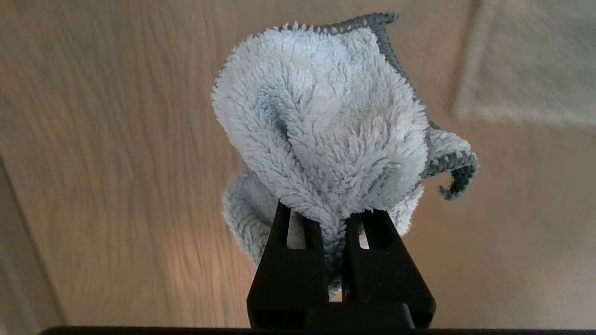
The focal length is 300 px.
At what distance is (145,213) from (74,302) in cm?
15.5

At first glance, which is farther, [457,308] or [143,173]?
[457,308]

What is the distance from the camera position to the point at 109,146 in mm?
265

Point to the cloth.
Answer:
[326, 135]

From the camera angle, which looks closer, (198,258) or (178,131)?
(178,131)

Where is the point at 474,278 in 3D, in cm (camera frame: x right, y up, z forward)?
(21.5, -12.8, 36.4)

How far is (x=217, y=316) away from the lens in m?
0.37

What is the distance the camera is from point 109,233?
1.004ft

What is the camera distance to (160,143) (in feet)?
0.88

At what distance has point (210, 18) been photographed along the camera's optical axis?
224 mm

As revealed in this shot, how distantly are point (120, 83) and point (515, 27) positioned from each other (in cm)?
31.1

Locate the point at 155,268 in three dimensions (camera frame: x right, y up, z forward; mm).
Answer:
(-153, -104, 331)

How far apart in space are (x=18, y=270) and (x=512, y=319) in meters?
0.58

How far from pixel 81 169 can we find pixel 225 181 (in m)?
0.13

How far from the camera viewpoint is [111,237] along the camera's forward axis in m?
0.31

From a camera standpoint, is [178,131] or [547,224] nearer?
[178,131]

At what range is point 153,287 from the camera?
0.34 meters

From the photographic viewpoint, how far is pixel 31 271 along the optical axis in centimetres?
31.2
